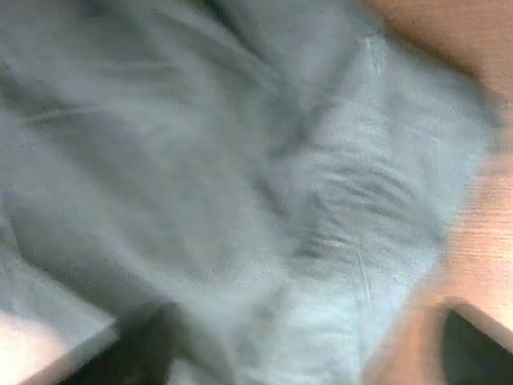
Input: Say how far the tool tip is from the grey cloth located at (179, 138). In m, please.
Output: About 0.164 metres.
